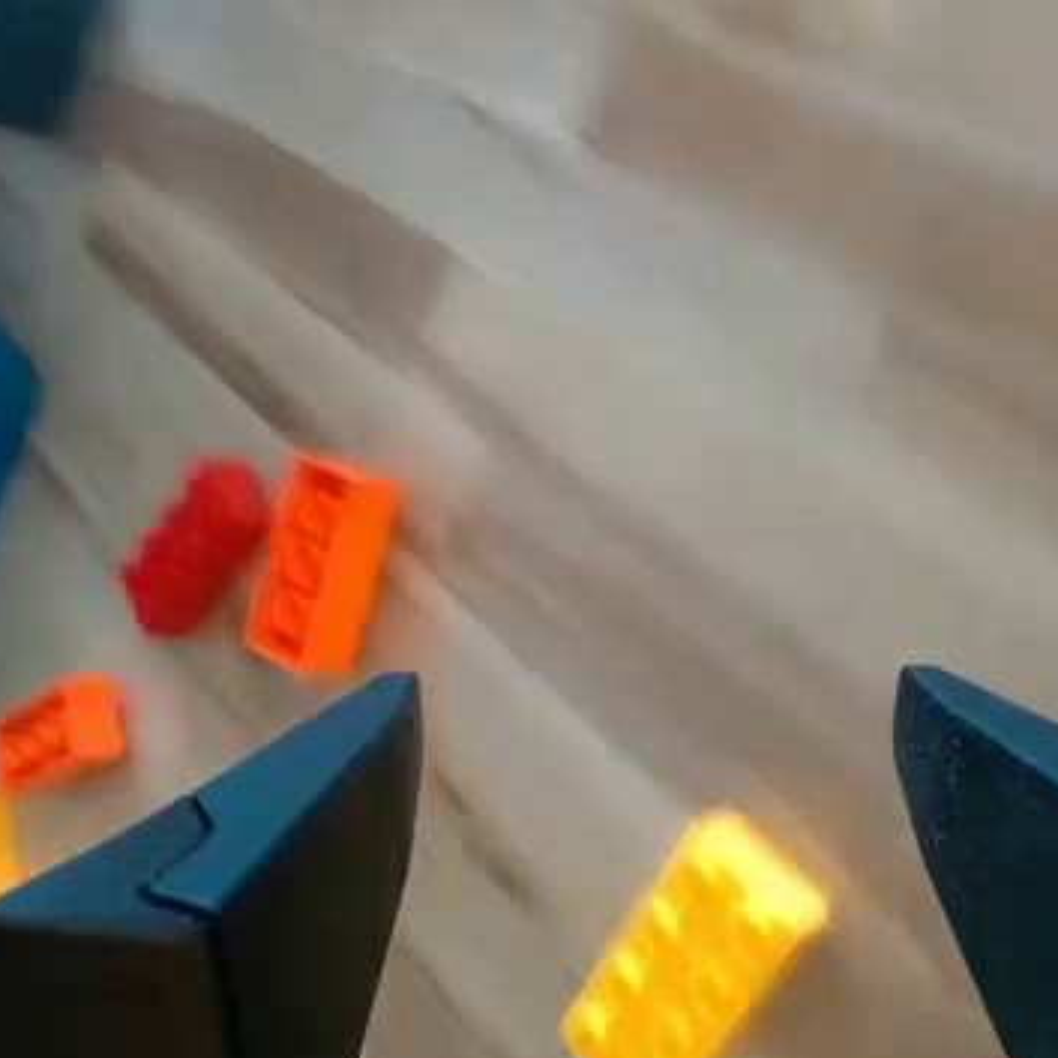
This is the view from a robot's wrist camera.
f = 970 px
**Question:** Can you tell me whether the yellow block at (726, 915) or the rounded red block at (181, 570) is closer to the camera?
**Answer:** The yellow block

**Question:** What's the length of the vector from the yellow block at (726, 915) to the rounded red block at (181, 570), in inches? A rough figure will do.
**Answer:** About 9 inches

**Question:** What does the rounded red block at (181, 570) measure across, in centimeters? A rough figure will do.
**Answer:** About 3 centimeters

